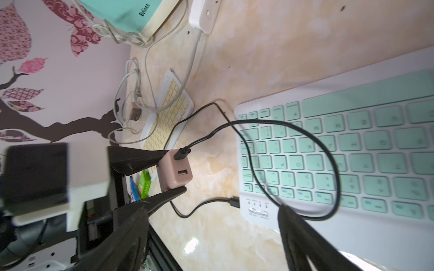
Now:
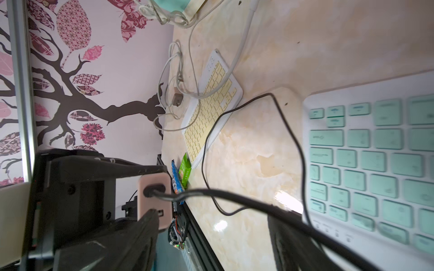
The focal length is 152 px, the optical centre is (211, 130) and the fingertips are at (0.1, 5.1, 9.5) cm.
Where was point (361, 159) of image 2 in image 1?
[268, 146]
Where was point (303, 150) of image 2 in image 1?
[236, 147]
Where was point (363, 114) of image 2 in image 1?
[266, 116]
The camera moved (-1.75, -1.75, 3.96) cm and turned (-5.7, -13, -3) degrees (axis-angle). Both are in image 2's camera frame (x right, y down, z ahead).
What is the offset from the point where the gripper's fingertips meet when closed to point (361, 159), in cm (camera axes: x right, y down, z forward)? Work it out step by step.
Same point in image 1: (268, 146)
Lens distortion: small
With the camera's turn undone = (268, 146) rotated by (5.7, 13, 3) degrees = (311, 136)
Parallax in x = 311 − 361 = -50 px
Pixels from centre = 311 − 211 = 100 px
Depth = (focal length × move right − pixels from centre × move ahead) ÷ parallax = (152 × (-1.75) − 100 × 3.96) ÷ (-50) = (-266 − 396) ÷ (-50) = -662 ÷ (-50) = 13.2 cm
Right of the camera = (x − centre x) × depth ÷ focal length = (361 − 211) × 13.2 ÷ 152 = 13.0 cm
Down from the camera = (y − centre y) × depth ÷ focal length = (159 − 130) × 13.2 ÷ 152 = 2.5 cm
From the fingertips = (right, down, depth) − fingertips = (13.0, 2.5, 13.2) − (0.1, 5.1, 9.5) = (12.9, -2.6, 3.7) cm
Would the fingertips close on that exact spot? no
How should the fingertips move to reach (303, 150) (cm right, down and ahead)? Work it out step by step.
Same point in image 1: (236, 147)
Lens distortion: small
With the camera's turn undone = (236, 147) rotated by (5.7, 13, 3) degrees = (273, 135)
Parallax in x = 273 − 303 = -30 px
Pixels from centre = 273 − 211 = 62 px
Depth = (focal length × move right − pixels from centre × move ahead) ÷ parallax = (152 × (-1.75) − 62 × 3.96) ÷ (-30) = (-266 − 245.52) ÷ (-30) = -511.52 ÷ (-30) = 17.1 cm
Right of the camera = (x − centre x) × depth ÷ focal length = (303 − 211) × 17.1 ÷ 152 = 10.3 cm
Down from the camera = (y − centre y) × depth ÷ focal length = (150 − 130) × 17.1 ÷ 152 = 2.2 cm
From the fingertips = (right, down, depth) − fingertips = (10.3, 2.2, 17.1) − (0.1, 5.1, 9.5) = (10.2, -2.9, 7.6) cm
Would the fingertips close on that exact spot? no
